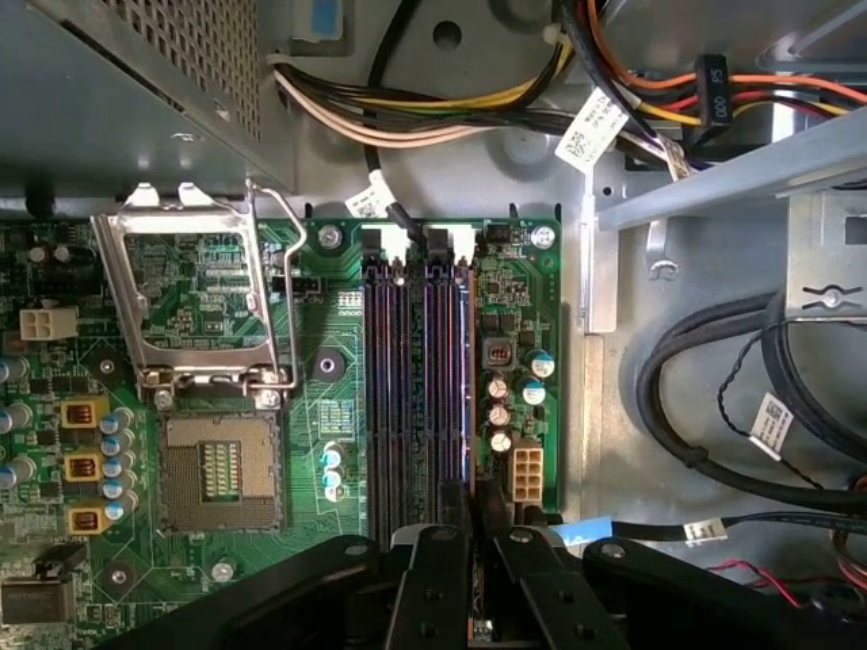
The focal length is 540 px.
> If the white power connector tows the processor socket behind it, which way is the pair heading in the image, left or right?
right
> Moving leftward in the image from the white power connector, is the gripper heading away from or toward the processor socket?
toward
